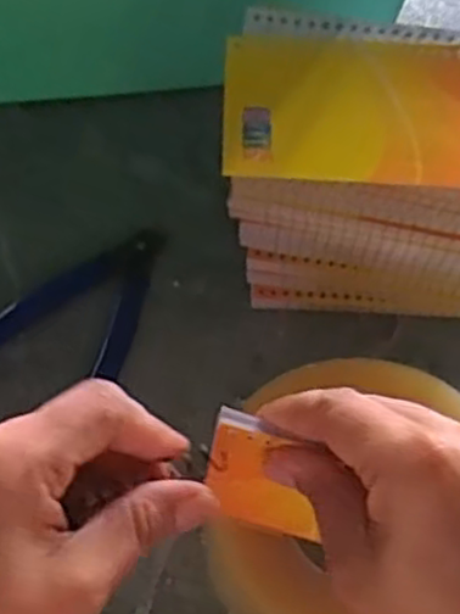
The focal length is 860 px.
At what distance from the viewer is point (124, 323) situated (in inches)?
17.20

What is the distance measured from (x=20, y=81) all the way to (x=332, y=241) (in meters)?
0.20

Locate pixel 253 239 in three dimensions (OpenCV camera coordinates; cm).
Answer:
(1.2, -3.3, 44.3)

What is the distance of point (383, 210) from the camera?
1.346 feet

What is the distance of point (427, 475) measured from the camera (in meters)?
0.22

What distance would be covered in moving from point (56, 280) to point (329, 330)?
0.14m

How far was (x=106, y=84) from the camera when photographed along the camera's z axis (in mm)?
503

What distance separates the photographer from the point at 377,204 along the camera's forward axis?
1.341 ft

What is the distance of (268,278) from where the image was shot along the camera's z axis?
0.45 m

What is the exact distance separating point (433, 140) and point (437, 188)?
2.1 cm

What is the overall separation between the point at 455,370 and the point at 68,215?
221mm

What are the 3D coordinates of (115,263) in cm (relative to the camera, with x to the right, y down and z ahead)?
(-6.1, -2.2, 45.9)

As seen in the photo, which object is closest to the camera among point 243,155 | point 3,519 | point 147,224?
point 3,519

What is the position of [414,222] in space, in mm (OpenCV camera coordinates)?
(85, -38, 413)

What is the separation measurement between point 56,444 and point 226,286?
233 millimetres

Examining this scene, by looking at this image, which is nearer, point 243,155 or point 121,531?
point 121,531

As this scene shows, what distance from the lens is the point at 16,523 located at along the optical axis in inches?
8.83

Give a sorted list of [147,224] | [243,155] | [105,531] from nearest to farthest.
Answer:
[105,531], [243,155], [147,224]

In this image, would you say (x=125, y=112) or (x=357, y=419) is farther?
(x=125, y=112)

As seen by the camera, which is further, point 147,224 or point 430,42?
point 147,224

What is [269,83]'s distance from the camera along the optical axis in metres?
0.40

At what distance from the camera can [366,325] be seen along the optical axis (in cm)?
45.4

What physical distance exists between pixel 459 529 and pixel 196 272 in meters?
0.26
